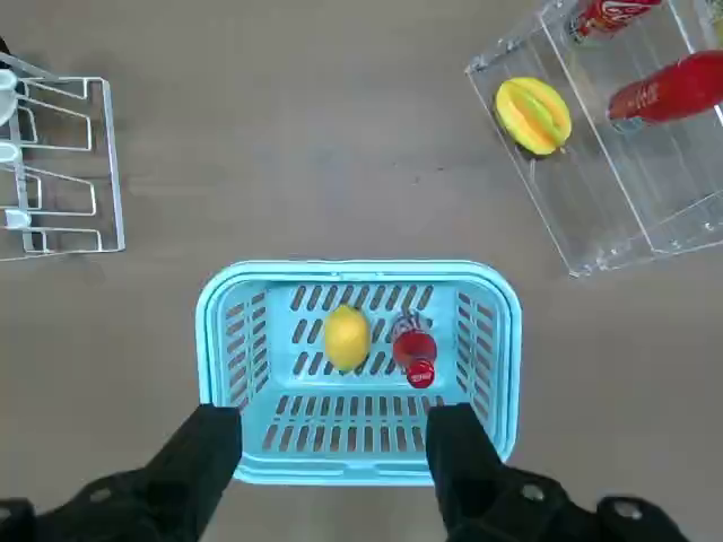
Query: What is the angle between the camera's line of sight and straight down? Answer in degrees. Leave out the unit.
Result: 7
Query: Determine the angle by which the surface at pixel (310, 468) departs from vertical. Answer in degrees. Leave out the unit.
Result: 25
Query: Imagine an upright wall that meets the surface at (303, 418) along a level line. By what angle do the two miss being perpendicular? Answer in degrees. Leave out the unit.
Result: 85
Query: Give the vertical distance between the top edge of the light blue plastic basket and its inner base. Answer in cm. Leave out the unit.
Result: 18.0
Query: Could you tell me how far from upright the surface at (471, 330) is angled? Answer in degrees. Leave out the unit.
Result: 6
